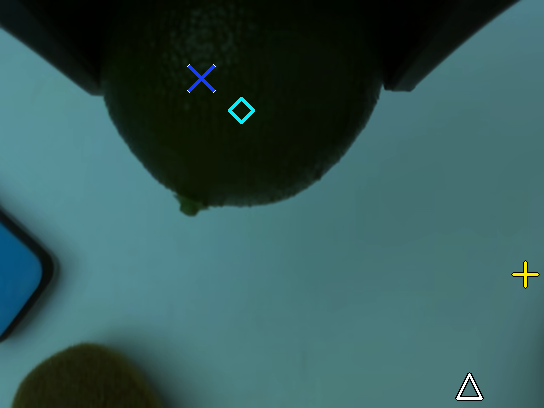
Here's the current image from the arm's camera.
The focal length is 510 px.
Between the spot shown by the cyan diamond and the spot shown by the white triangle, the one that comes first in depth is the spot shown by the cyan diamond.
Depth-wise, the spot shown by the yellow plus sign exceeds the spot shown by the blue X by 11.3 cm.
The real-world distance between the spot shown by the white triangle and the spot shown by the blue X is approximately 16.6 cm.
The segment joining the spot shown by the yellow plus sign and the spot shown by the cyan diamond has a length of 15.6 cm.
